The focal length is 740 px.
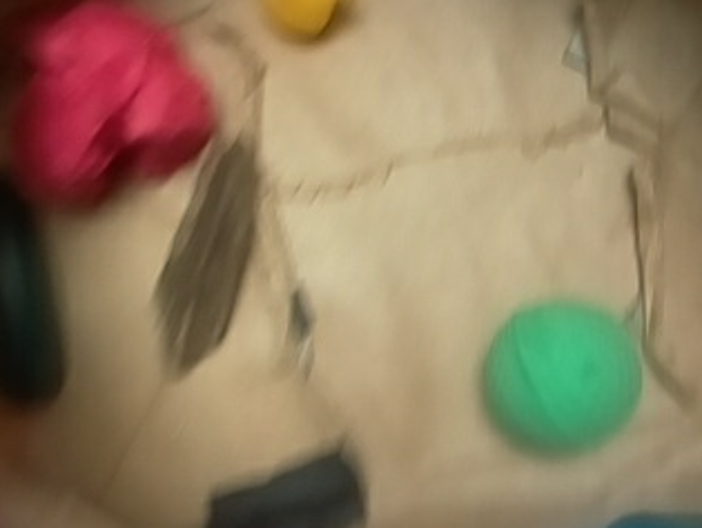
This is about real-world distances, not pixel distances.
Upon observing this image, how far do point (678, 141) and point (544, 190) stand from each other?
0.039 metres

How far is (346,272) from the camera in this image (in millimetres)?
215

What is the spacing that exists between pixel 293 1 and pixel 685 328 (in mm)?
141

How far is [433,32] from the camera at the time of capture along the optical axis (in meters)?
0.221

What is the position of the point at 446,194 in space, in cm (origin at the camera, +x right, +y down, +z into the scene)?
(2.8, -2.0, 21.8)

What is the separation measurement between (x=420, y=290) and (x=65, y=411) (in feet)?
0.357

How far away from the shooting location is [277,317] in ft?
0.695

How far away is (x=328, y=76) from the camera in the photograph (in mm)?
221

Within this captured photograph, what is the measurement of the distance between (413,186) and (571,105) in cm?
5.0

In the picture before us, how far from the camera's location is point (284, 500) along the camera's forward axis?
7.95 inches

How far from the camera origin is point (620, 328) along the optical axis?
0.210 meters

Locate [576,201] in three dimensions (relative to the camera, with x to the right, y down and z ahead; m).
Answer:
(0.064, -0.018, 0.216)

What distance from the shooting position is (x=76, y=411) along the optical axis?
20.6 centimetres

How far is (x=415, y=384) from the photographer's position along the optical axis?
0.693 feet

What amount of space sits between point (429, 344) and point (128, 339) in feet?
0.286

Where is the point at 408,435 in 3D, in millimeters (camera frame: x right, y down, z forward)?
(17, 49, 209)

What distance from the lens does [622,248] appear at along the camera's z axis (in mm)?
214

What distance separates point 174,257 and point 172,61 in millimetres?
54
